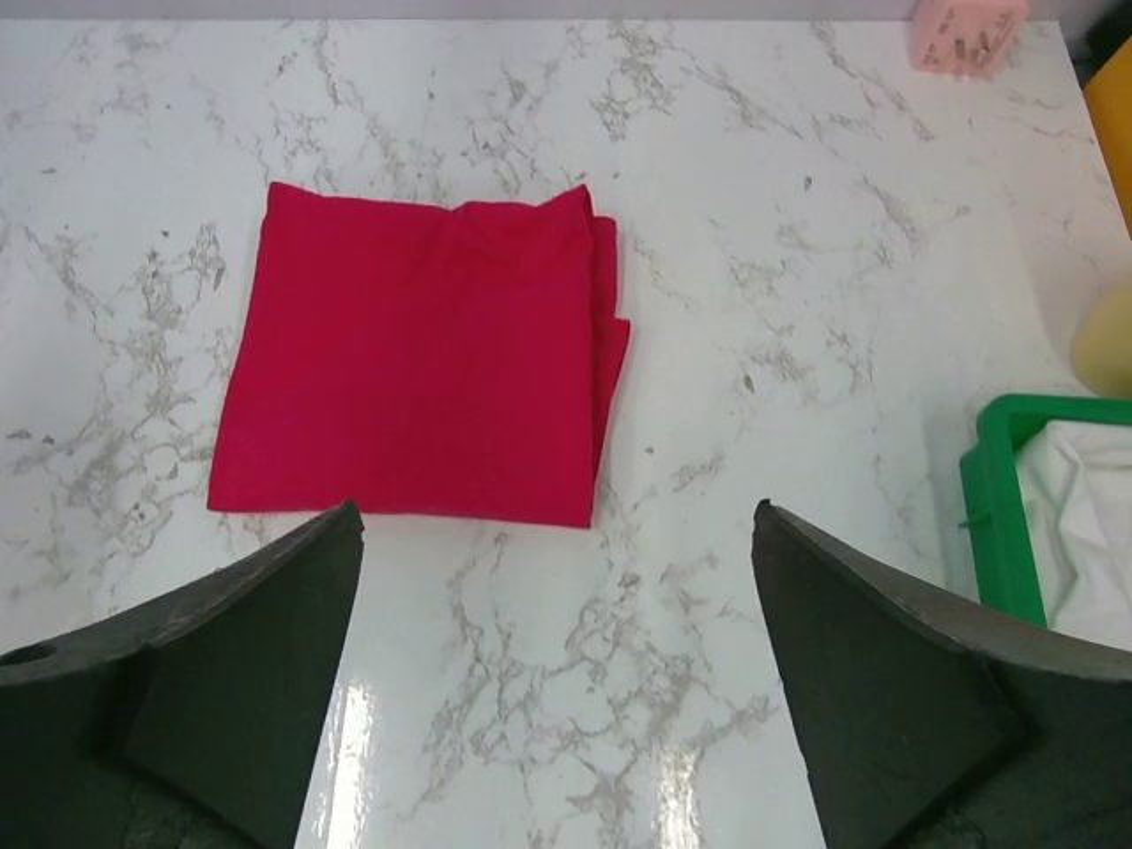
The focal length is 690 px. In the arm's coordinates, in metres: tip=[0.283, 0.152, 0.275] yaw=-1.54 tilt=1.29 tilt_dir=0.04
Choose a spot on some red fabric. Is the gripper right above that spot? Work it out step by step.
Red fabric: at (430, 361)
Where the gripper would land: (582, 654)
Gap right in the picture ≈ -0.088 m
Gap up in the picture ≈ 0.169 m
Picture right, in the arm's axes = (cos(yaw), sin(yaw)) = (cos(-1.54), sin(-1.54)) = (0.031, -1.000)
Picture up, in the arm's axes = (-sin(yaw), cos(yaw)) = (1.000, 0.031)
Move = gap right × picture right + gap up × picture up = -0.088 × (0.031, -1.000) + 0.169 × (1.000, 0.031) = (0.166, 0.093) m
Goal = tip + move = (0.283, 0.152) + (0.166, 0.093) = (0.449, 0.245) m
Distance to move = √(0.166² + 0.093²) = 0.190 m
Lined up (within 0.02 m)? 0.190 ≥ 0.02, so no
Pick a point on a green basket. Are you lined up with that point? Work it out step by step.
Green basket: at (1012, 420)
Where the gripper would land: (582, 654)
Gap right in the picture ≈ 0.237 m
Gap up in the picture ≈ 0.110 m
Picture right, in the arm's axes = (cos(yaw), sin(yaw)) = (cos(-1.54), sin(-1.54)) = (0.031, -1.000)
Picture up, in the arm's axes = (-sin(yaw), cos(yaw)) = (1.000, 0.031)
Move = gap right × picture right + gap up × picture up = 0.237 × (0.031, -1.000) + 0.110 × (1.000, 0.031) = (0.117, -0.234) m
Goal = tip + move = (0.283, 0.152) + (0.117, -0.234) = (0.400, -0.082) m
Distance to move = √(0.117² + (-0.234)²) = 0.262 m
Lined up (within 0.02 m)? 0.262 ≥ 0.02, so no
